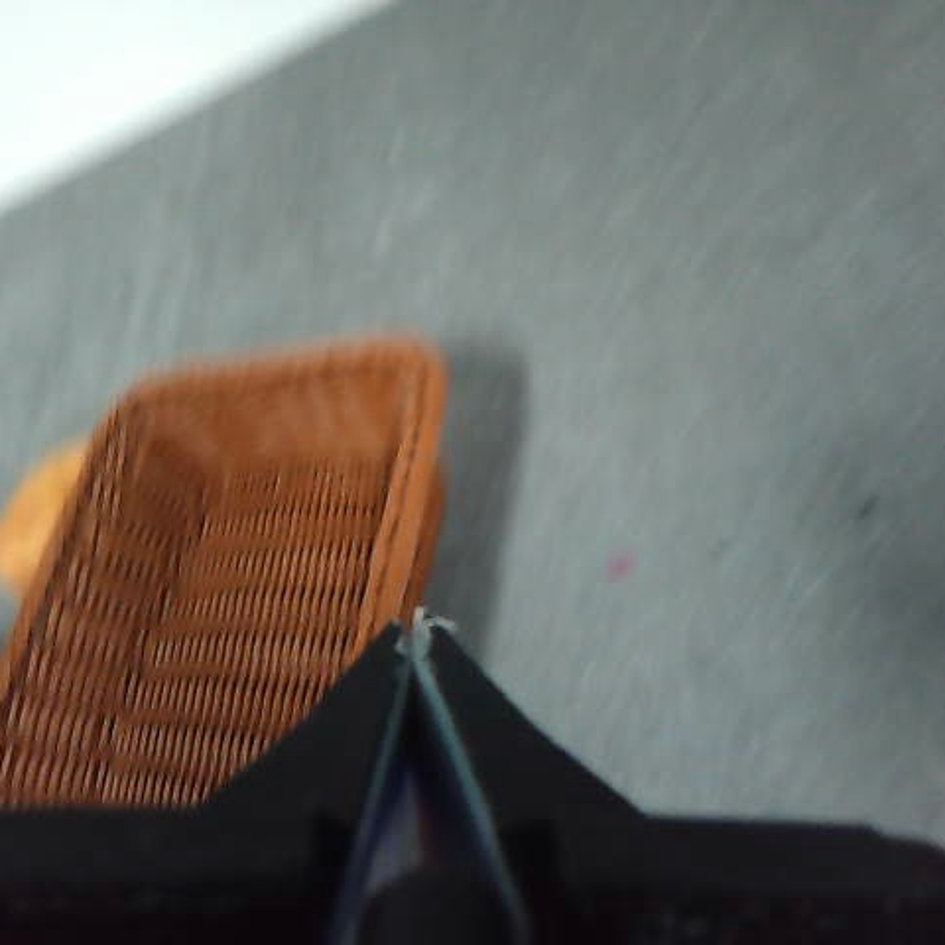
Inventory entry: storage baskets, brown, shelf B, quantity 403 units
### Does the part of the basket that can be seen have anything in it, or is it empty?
The visible part of the basket is empty.

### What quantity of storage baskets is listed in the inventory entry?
403 units

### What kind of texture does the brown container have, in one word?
Woven

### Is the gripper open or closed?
It is closed.

### Along the approach direction, how far is the basket seen at (252, 571) past the fingertips in cm?
24.1 cm.

### Checking alignment with the basket seen at (252, 571): does the arm go left or right?
Left.

